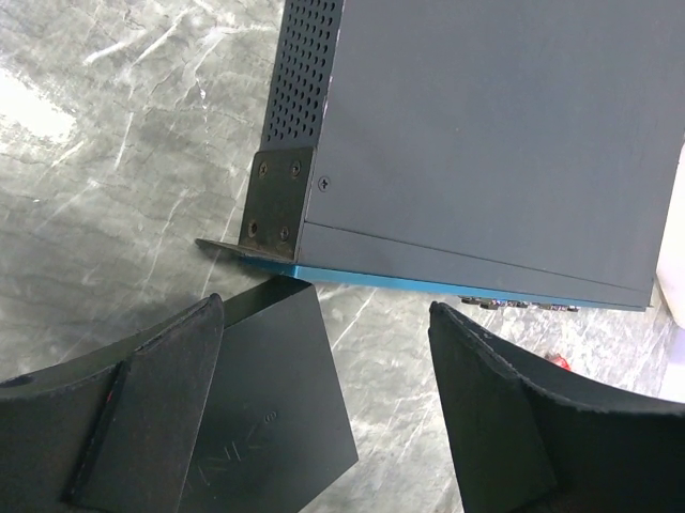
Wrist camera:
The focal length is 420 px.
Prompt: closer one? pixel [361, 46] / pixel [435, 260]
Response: Depth-wise, of pixel [361, 46] and pixel [435, 260], the nearer is pixel [361, 46].

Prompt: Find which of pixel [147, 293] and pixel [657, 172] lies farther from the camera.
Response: Seen from the camera, of pixel [147, 293] and pixel [657, 172] the further one is pixel [657, 172].

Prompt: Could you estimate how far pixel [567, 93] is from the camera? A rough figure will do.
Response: The scene depth at pixel [567, 93] is 252 millimetres.

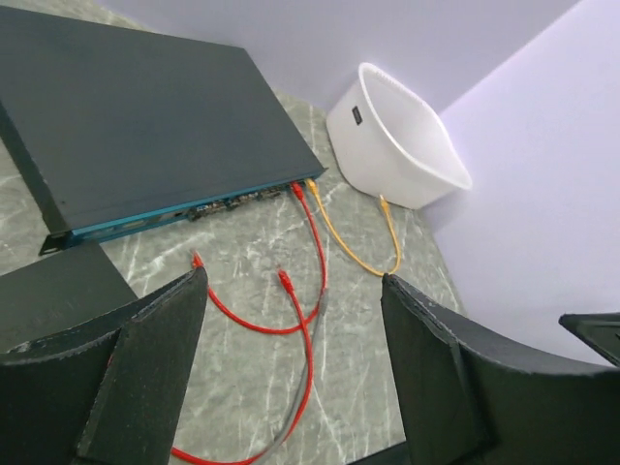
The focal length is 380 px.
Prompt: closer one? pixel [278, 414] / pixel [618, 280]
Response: Depth-wise, of pixel [278, 414] and pixel [618, 280], the nearer is pixel [278, 414].

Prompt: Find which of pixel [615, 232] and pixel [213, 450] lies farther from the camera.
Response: Seen from the camera, of pixel [615, 232] and pixel [213, 450] the further one is pixel [615, 232].

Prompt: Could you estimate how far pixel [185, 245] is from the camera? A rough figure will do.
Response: The scene depth at pixel [185, 245] is 476 millimetres.

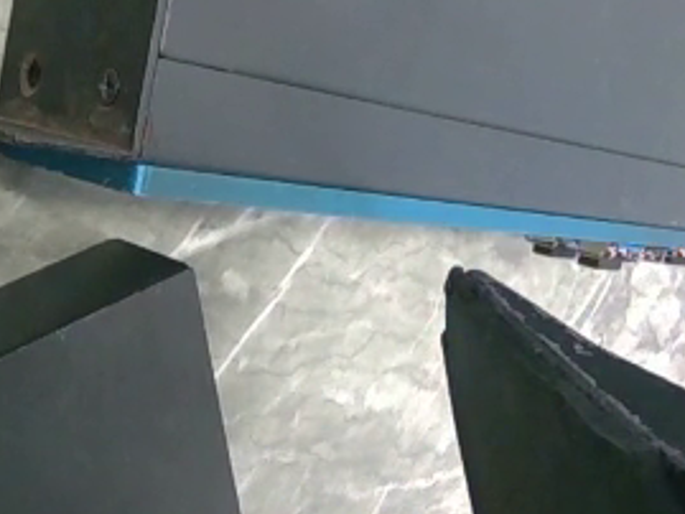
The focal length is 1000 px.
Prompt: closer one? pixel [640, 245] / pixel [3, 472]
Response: Depth-wise, of pixel [640, 245] and pixel [3, 472], the nearer is pixel [3, 472].

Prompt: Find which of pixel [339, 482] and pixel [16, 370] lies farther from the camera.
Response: Seen from the camera, of pixel [339, 482] and pixel [16, 370] the further one is pixel [339, 482].

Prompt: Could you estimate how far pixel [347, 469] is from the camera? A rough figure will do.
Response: The scene depth at pixel [347, 469] is 255 millimetres.

